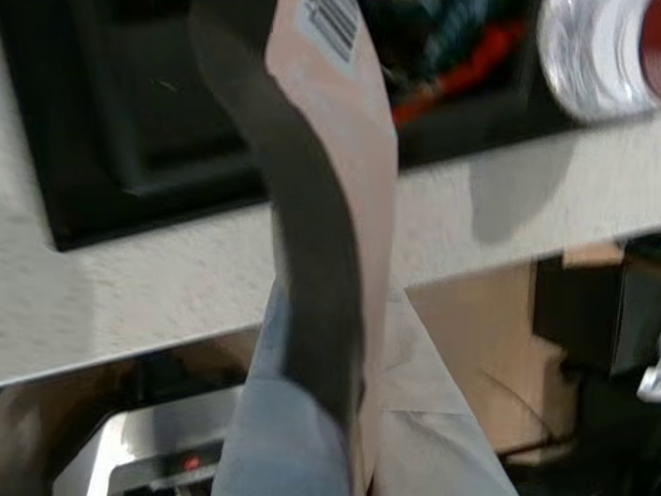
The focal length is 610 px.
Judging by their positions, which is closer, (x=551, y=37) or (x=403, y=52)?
(x=403, y=52)

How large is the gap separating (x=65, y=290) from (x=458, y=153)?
0.215 meters

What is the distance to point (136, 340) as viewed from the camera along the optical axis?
0.940ft

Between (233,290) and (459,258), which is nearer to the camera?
(233,290)

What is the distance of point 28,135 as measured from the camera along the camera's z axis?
0.240 meters

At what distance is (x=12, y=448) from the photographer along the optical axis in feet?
3.311

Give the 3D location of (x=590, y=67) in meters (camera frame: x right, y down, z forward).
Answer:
(0.126, -0.088, 0.315)

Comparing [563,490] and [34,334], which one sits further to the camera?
[563,490]

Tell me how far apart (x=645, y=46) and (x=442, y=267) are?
143 millimetres

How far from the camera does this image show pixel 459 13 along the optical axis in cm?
24.4

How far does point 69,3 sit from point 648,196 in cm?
36.1

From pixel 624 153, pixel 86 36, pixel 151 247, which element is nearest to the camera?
pixel 86 36

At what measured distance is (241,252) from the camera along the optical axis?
0.997ft

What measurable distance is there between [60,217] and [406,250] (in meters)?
0.183

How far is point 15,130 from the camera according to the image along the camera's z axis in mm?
246

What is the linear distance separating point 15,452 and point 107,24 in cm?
101.9

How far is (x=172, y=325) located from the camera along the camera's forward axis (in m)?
0.294

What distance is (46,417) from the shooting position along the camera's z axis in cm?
102.4

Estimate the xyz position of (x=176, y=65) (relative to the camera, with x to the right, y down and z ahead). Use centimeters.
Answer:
(-6.5, -7.5, 25.1)

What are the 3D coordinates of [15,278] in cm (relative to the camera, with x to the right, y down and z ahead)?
(-14.0, 1.3, 25.5)

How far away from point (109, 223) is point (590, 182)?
288 millimetres

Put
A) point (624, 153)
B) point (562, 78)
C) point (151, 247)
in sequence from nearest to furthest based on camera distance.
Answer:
point (151, 247) < point (562, 78) < point (624, 153)

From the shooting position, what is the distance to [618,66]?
0.988 feet
